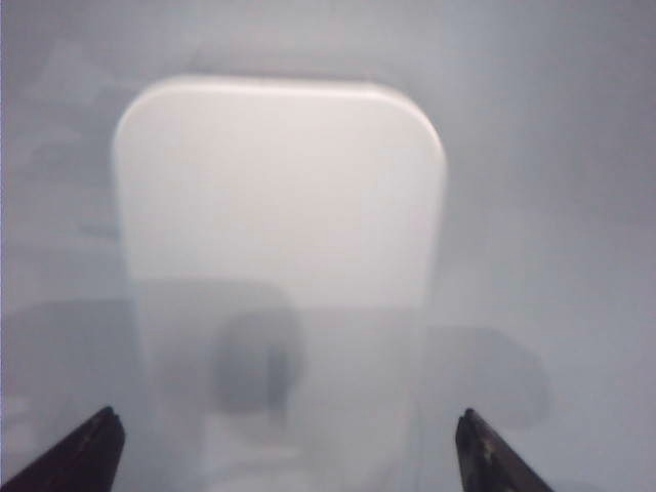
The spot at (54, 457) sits 3.0 in from the camera.
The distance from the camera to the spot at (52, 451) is 3.0 in.
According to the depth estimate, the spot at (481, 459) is 3.3 in from the camera.
